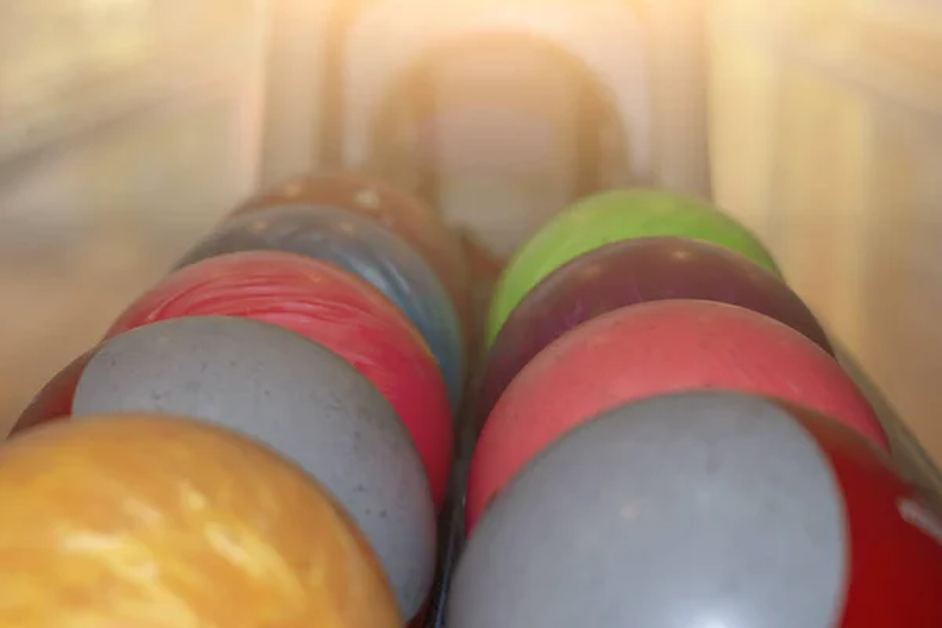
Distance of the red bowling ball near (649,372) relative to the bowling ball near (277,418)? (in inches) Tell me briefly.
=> Roughly 7.6in.
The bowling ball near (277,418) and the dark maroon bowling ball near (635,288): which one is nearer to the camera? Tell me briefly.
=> Going with the bowling ball.
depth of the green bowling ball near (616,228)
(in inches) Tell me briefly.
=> Around 44.1in.
